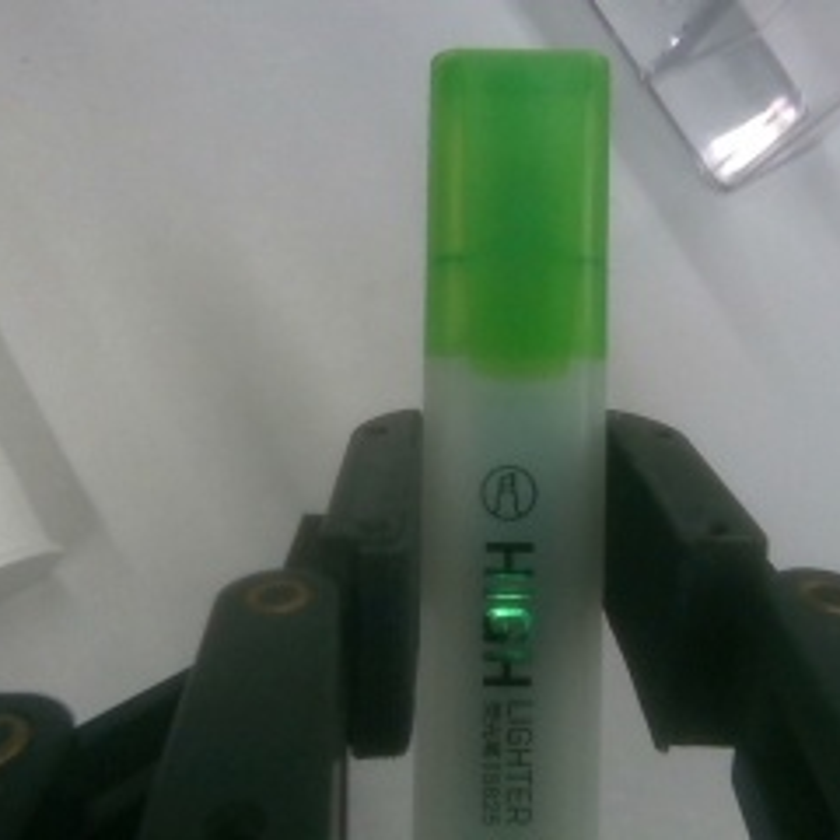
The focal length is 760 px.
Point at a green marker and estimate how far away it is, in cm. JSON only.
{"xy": [519, 120], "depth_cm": 7.7}
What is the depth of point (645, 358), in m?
0.204
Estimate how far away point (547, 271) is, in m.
0.076
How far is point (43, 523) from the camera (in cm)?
14.7
